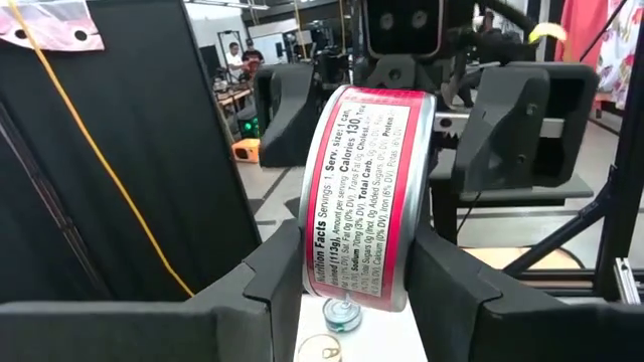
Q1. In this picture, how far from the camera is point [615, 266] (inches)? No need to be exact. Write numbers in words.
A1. Twenty-five inches

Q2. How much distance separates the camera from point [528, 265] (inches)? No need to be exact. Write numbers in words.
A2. Twenty-eight inches

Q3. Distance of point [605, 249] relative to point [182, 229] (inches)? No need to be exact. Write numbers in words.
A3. Sixty-six inches

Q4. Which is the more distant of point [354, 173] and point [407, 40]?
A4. Point [407, 40]

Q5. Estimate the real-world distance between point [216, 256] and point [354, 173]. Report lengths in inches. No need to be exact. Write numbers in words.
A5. Seventy-six inches

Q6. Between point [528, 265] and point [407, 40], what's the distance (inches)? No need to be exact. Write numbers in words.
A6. Twenty-seven inches

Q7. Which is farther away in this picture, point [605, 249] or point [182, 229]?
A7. Point [182, 229]

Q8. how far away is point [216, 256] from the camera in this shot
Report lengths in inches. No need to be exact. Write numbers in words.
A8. Seventy-four inches

